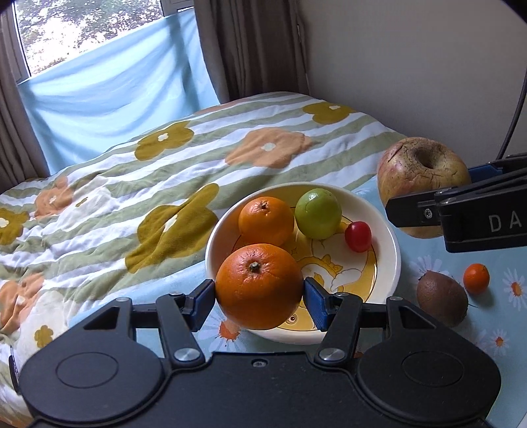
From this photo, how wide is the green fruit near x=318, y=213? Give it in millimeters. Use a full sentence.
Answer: Edge to edge, the green fruit near x=318, y=213 spans 53 millimeters.
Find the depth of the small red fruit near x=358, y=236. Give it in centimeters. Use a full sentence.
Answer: The camera sees the small red fruit near x=358, y=236 at a depth of 24.8 centimeters.
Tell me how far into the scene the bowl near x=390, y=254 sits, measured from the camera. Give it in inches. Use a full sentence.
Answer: In this image, the depth of the bowl near x=390, y=254 is roughly 8.8 inches.
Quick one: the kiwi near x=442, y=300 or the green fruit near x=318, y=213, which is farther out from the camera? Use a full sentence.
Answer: Comparing the green fruit near x=318, y=213 with the kiwi near x=442, y=300, the object at greater depth is the green fruit.
